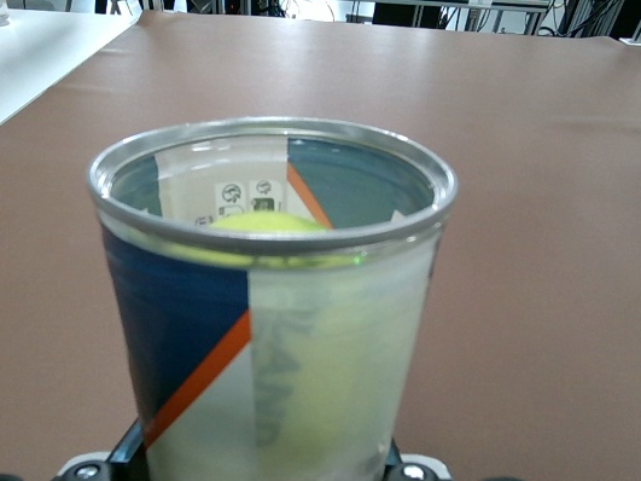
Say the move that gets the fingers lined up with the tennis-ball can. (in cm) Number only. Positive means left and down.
(-1, -6)

